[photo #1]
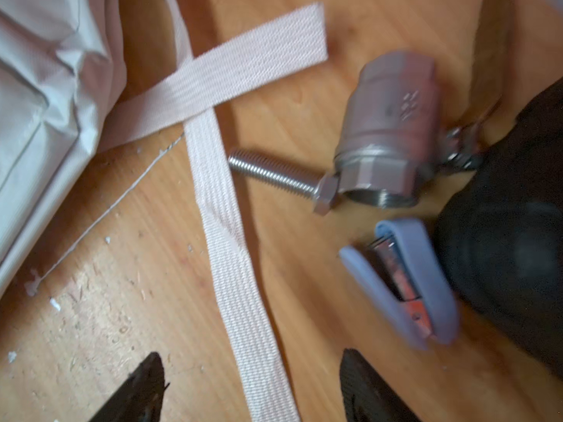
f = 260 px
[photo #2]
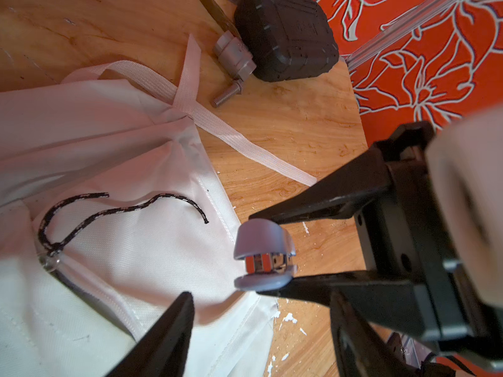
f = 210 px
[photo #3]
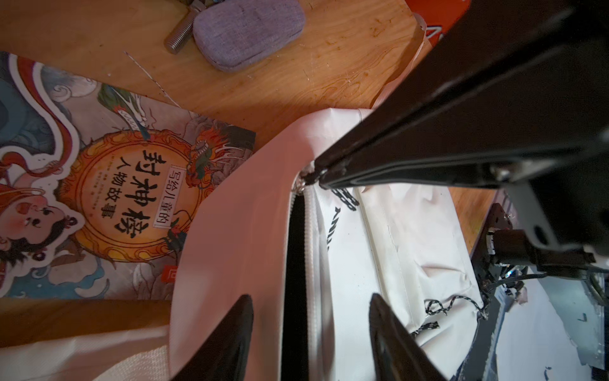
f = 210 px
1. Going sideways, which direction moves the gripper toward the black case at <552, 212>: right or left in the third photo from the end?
right
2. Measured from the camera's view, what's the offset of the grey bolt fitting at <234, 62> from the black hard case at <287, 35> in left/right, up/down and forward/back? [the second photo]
8.7 cm left, 6.7 cm down, 4.5 cm back
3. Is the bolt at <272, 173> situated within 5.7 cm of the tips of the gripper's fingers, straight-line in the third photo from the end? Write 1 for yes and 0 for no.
0
